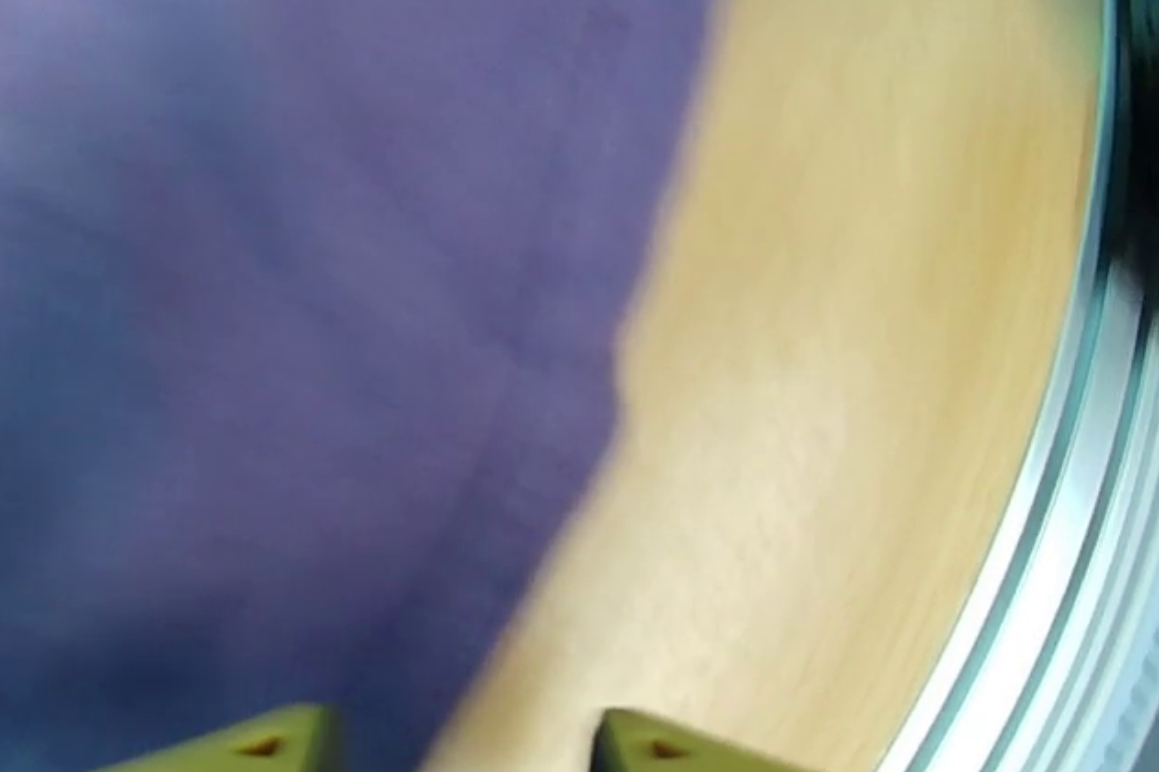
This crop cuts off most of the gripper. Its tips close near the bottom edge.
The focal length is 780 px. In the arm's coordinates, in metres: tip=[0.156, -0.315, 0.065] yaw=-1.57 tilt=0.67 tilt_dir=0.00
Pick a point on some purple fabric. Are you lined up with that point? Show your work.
Purple fabric: at (230, 156)
Spot straight below the gripper: (480, 665)
Gap right in the picture ≈ -0.054 m
Gap up in the picture ≈ 0.103 m
Picture right, in the arm's axes = (cos(yaw), sin(yaw)) = (cos(-1.57), sin(-1.57)) = (0.001, -1.000)
Picture up, in the arm's axes = (-sin(yaw), cos(yaw)) = (1.000, 0.001)
Move = gap right × picture right + gap up × picture up = -0.054 × (0.001, -1.000) + 0.103 × (1.000, 0.001) = (0.103, 0.054) m
Target = tip + move = (0.156, -0.315) + (0.103, 0.054) = (0.259, -0.261) m
Length of the move = √(0.103² + 0.054²) = 0.116 m
Lined up (within 0.02 m)? 0.116 ≥ 0.02, so no
